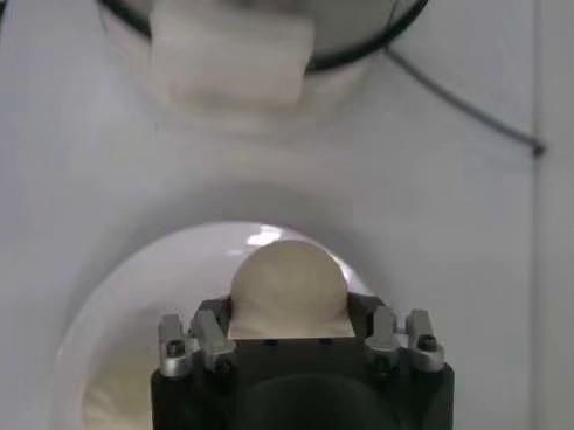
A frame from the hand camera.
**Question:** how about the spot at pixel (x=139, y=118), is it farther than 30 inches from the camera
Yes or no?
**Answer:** No

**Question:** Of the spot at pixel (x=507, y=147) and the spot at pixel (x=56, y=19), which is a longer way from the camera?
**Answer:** The spot at pixel (x=507, y=147)

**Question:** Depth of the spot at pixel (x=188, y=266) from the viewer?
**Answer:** Approx. 14.1 inches

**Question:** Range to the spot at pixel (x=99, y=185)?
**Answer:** Approx. 14.5 inches

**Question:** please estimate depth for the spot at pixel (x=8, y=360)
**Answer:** Approx. 12.9 inches

